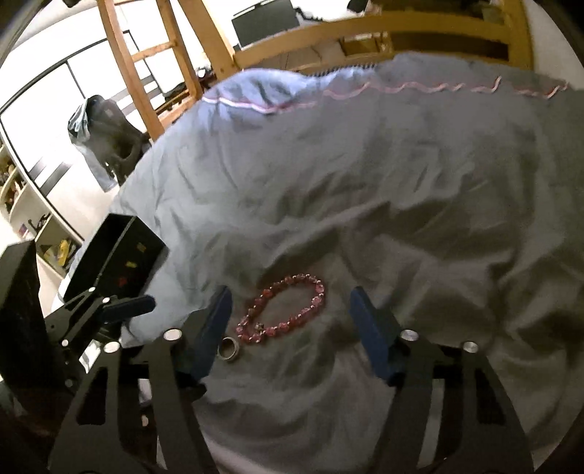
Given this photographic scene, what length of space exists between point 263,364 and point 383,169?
211 millimetres

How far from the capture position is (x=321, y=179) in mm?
238

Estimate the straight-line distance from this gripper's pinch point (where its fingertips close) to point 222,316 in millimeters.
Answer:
46

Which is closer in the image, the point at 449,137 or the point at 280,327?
the point at 280,327

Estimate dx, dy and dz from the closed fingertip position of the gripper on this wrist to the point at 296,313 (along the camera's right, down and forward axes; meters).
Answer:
(0.002, 0.020, 0.035)

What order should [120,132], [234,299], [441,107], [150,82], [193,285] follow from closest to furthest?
[234,299] → [193,285] → [441,107] → [120,132] → [150,82]

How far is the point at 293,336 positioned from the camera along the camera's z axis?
154mm

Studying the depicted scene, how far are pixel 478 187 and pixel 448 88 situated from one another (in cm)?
29.4

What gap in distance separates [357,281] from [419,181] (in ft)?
0.36

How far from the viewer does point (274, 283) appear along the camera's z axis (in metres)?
0.18

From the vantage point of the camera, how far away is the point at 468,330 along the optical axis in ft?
0.36

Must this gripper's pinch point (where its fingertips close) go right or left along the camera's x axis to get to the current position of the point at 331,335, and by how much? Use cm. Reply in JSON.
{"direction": "right", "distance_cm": 2.6}

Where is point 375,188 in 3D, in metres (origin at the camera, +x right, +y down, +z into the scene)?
(0.081, -0.048, 0.207)

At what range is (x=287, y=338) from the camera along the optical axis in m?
0.15

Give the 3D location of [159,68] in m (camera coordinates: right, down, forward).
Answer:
(-1.598, -2.032, 1.781)

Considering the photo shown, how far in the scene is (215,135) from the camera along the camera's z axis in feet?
1.35

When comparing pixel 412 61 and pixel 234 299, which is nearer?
pixel 234 299

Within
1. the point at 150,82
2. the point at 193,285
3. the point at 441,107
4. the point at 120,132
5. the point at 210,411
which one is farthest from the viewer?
the point at 150,82

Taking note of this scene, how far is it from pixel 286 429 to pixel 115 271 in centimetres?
26.3

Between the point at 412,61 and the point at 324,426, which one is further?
the point at 412,61

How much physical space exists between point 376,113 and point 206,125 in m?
0.35

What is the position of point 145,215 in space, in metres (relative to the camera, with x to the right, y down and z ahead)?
(-0.273, -0.041, 0.357)

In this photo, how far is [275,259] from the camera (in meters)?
0.19

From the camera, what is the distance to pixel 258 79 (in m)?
0.47

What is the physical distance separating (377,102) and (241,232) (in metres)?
0.30

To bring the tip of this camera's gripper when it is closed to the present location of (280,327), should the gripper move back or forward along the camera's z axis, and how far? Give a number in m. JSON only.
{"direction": "forward", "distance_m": 0.031}

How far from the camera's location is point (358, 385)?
119 mm
